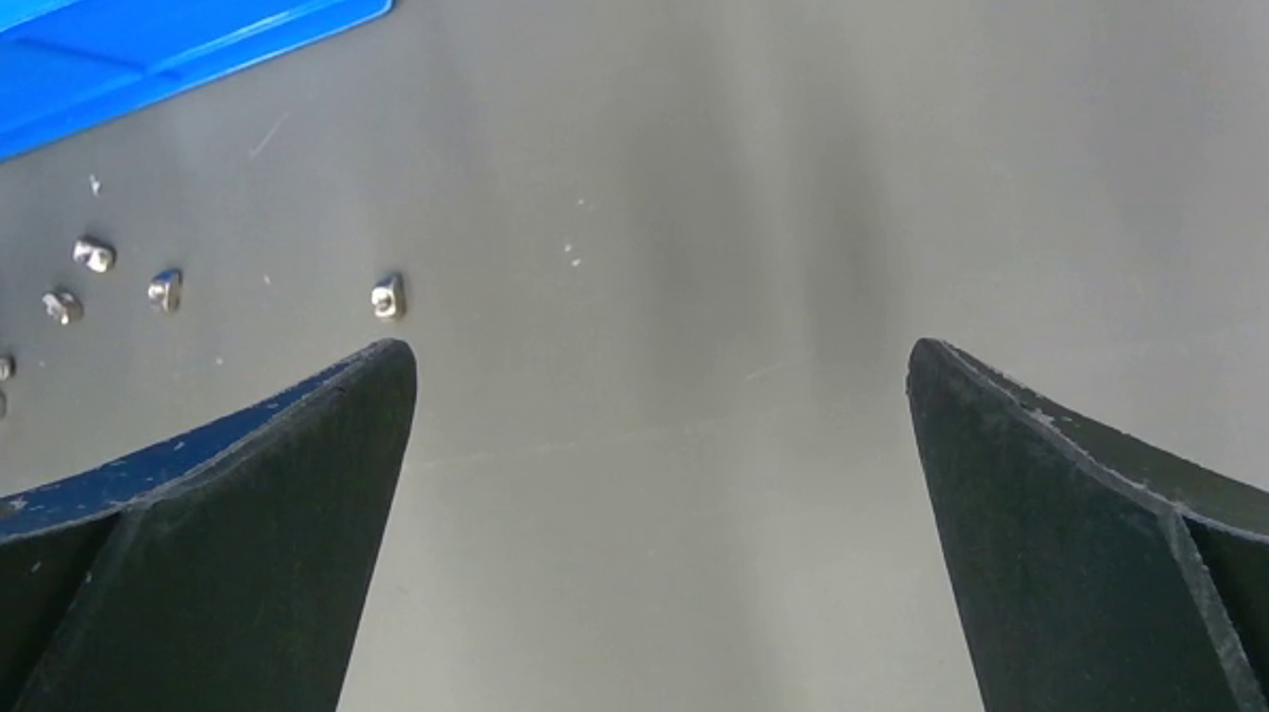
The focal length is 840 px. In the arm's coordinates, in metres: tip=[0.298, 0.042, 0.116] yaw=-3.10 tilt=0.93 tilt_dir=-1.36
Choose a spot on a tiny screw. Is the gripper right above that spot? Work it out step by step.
Tiny screw: pixel (92, 253)
Going straight down, the gripper lands at: (739, 325)
Error right in the image ≈ -0.229 m
Error up in the image ≈ 0.022 m
Image right, in the arm's axes = (cos(yaw), sin(yaw)) = (cos(-3.10), sin(-3.10)) = (-0.999, -0.042)
Image up, in the arm's axes = (-sin(yaw), cos(yaw)) = (0.042, -0.999)
Move = error right · image right + error up · image up = -0.229 · (-0.999, -0.042) + 0.022 · (0.042, -0.999) = (0.230, -0.012) m
New position = tip + move = (0.298, 0.042) + (0.230, -0.012) = (0.528, 0.030) m
Length of the move = √(0.230² + (-0.012)²) = 0.230 m
Lined up (within 0.02 m)? 0.230 ≥ 0.02, so no
